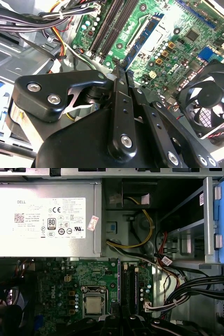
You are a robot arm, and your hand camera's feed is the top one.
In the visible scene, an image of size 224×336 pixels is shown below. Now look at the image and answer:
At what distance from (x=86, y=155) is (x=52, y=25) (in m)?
0.182

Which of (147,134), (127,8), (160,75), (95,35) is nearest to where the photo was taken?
(147,134)

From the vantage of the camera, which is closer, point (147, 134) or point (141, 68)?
point (147, 134)

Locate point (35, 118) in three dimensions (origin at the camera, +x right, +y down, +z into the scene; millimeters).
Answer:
(-38, 18, 70)

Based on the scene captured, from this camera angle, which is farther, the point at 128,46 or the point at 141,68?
the point at 141,68

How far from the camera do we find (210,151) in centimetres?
18.5

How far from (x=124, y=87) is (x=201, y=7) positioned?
6.51 inches

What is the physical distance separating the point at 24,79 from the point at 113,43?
0.656 feet

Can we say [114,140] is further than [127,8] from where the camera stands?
No

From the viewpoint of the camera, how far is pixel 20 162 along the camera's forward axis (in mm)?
189

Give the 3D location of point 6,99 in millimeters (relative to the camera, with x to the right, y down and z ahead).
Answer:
(-111, 18, 144)

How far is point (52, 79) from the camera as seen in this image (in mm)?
87

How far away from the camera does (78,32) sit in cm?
25.0

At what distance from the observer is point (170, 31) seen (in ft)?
0.804

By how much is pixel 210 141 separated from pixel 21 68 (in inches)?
10.47

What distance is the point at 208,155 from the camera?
0.083 metres

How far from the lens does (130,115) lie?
0.083 meters

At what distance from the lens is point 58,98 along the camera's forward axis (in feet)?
0.247

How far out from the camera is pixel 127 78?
5.64 inches

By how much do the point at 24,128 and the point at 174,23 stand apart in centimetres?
26.0

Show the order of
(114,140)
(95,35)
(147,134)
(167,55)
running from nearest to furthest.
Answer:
(114,140) < (147,134) < (95,35) < (167,55)

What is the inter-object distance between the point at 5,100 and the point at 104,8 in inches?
7.44

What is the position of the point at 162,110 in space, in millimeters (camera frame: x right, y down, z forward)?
(42, 22, 113)
